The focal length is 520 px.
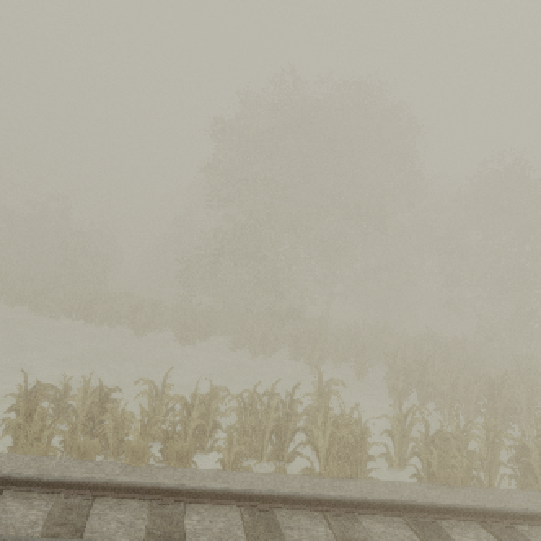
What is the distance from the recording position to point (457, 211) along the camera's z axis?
32.9 m

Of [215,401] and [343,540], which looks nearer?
[343,540]

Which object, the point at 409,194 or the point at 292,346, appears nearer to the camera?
the point at 292,346

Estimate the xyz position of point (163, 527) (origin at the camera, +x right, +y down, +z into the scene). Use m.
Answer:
(-1.35, 3.15, 6.88)

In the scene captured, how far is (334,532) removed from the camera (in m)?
7.42

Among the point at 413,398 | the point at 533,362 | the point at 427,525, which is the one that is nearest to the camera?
the point at 427,525

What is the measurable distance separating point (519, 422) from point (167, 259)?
33.5 metres

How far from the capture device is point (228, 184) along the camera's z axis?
26736 mm

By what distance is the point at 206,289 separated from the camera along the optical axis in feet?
91.7

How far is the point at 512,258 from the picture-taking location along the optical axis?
33902 mm

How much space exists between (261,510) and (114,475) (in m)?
2.53

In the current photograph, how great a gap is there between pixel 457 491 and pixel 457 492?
0.09m

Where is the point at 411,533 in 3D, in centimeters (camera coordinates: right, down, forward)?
(193, 359, 782)

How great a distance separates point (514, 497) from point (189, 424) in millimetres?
6100

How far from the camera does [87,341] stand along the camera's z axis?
2377 centimetres

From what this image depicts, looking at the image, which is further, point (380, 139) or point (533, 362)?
point (380, 139)

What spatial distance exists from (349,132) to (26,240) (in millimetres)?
27355

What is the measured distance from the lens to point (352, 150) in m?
29.6

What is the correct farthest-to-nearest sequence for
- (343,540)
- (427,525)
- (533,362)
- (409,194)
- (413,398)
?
(409,194)
(533,362)
(413,398)
(427,525)
(343,540)

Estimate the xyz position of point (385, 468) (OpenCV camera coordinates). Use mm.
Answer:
(2689, 4611, 13169)

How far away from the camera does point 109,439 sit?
10.5 metres
